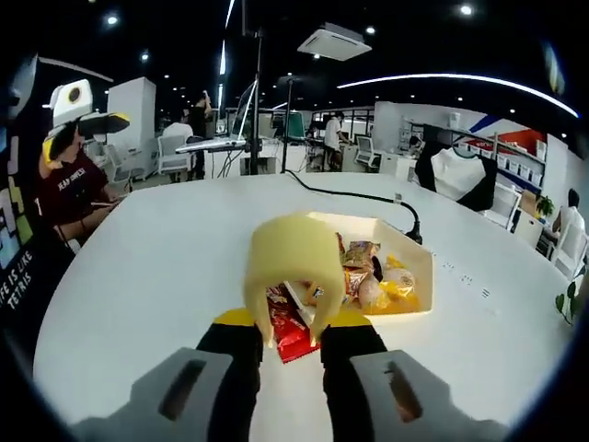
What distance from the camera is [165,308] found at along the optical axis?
14.8 cm

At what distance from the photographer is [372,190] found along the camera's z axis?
60.1 cm

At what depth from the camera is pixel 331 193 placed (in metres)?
0.466

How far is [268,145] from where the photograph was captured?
6.515ft

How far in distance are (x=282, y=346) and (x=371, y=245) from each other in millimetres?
148

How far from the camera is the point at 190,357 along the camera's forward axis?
0.050 m

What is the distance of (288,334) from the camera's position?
0.407 ft

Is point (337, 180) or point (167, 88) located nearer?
point (337, 180)

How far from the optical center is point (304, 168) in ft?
6.572

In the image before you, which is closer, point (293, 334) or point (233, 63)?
point (293, 334)

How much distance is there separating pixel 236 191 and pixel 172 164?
8.032 ft

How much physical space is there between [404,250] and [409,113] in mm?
5857

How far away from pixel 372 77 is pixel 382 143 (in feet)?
6.997

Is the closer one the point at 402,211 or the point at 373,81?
the point at 402,211

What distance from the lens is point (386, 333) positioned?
14.0 cm

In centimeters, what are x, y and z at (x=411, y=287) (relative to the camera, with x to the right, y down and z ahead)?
(11.7, 6.7, 15.5)

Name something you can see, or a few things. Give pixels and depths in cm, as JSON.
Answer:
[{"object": "hexagonal container", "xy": [420, 267], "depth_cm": 20.3}, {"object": "glossy red snack packet", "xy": [290, 332], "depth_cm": 12.6}, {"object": "smooth white worktop", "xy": [147, 276], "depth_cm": 18.0}]

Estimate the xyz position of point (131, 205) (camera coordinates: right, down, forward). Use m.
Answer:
(-0.415, -0.035, 0.370)
